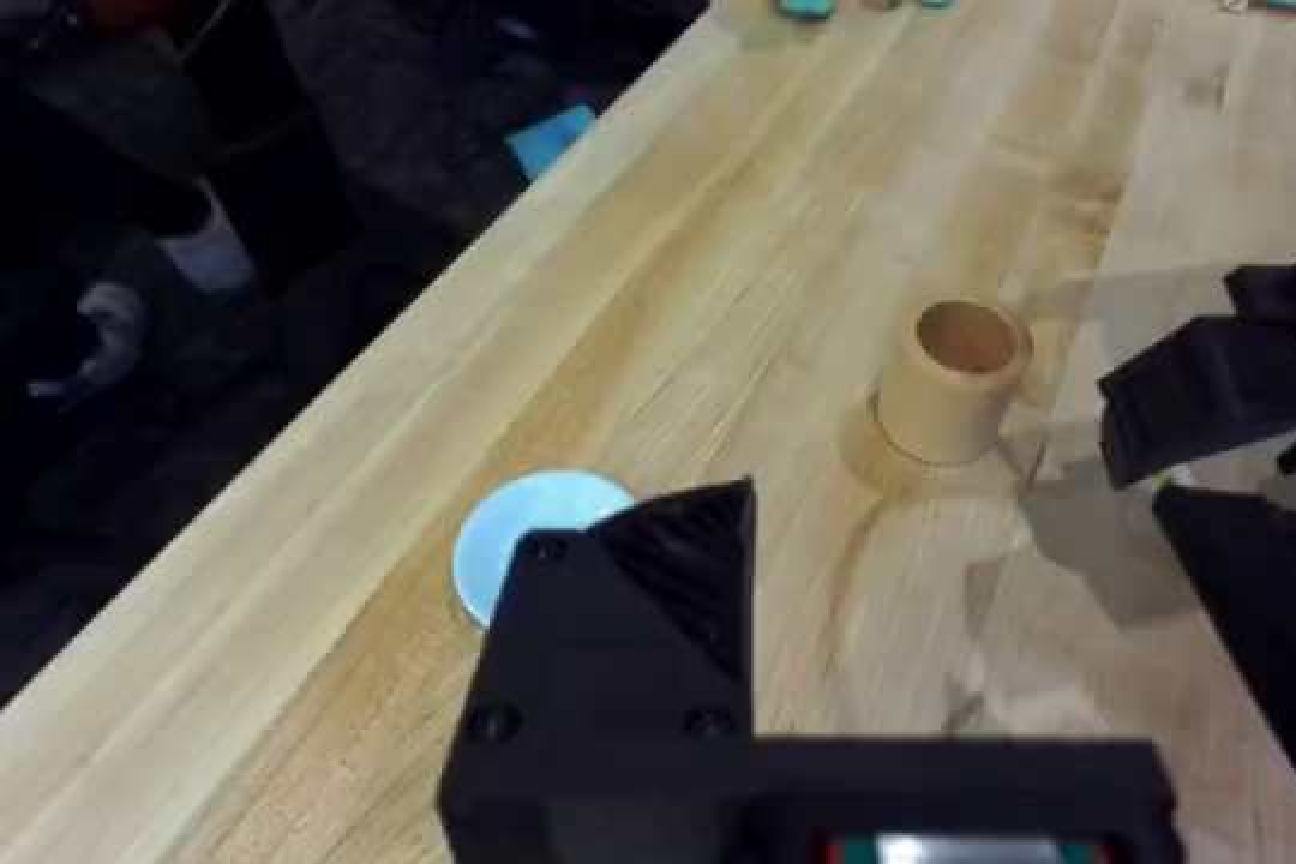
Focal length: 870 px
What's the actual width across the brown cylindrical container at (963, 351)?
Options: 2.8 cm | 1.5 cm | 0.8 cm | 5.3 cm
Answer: 5.3 cm
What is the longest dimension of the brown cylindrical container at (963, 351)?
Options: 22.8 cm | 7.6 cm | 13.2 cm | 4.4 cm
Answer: 7.6 cm
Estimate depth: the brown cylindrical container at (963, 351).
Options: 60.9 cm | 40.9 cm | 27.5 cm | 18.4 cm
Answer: 40.9 cm
